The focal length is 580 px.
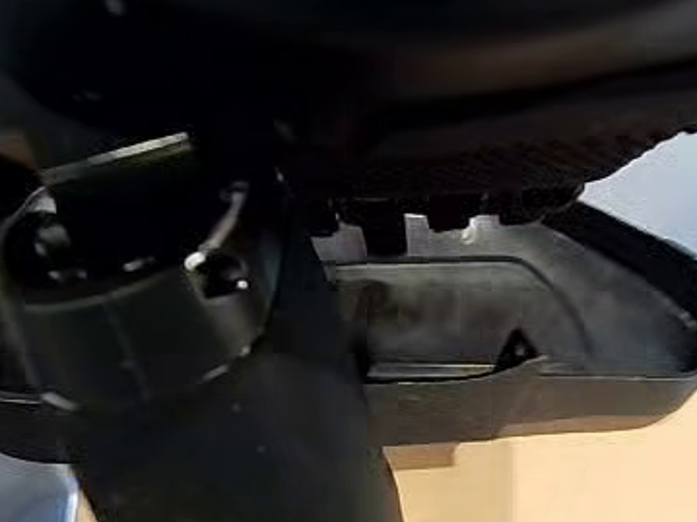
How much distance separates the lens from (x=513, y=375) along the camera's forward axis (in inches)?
7.71

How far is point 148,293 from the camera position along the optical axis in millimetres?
63

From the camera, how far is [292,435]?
72mm

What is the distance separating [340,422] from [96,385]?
1.17 inches

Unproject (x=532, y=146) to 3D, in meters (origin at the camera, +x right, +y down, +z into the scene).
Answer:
(0.020, -0.012, 0.063)

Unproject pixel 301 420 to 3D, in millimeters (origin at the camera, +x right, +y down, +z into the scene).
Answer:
(-6, 20, 73)

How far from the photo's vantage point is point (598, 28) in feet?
0.166

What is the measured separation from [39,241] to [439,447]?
0.532ft

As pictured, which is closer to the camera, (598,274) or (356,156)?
(356,156)

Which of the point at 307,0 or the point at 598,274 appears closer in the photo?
the point at 307,0

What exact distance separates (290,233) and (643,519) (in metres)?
0.197

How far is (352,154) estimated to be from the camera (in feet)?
0.210

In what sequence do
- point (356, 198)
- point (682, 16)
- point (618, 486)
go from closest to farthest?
point (682, 16), point (356, 198), point (618, 486)

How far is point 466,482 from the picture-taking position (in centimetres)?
19.2

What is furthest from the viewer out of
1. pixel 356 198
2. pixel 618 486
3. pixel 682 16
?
pixel 618 486

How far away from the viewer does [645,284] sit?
10.49 inches

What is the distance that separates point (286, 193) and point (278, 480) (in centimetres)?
3.6

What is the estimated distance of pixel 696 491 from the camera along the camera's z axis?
0.691 feet

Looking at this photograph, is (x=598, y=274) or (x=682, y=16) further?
(x=598, y=274)

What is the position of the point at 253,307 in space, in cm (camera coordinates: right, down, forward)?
(-1.1, 0.5, 6.7)

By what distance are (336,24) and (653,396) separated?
0.215 meters

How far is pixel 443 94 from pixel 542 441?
0.189m

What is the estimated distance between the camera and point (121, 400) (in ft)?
0.218
